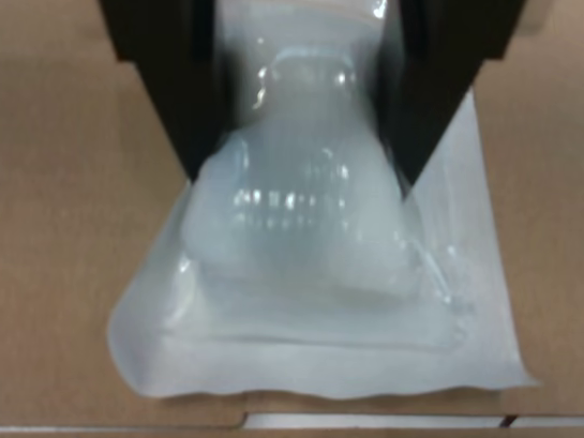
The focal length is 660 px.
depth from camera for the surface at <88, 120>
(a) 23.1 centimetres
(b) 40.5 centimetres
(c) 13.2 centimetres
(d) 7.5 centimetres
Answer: c
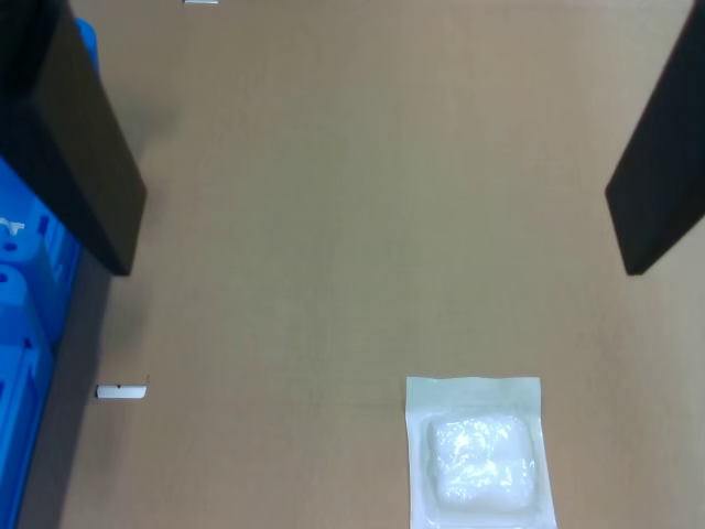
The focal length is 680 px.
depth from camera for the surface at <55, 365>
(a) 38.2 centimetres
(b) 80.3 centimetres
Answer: a
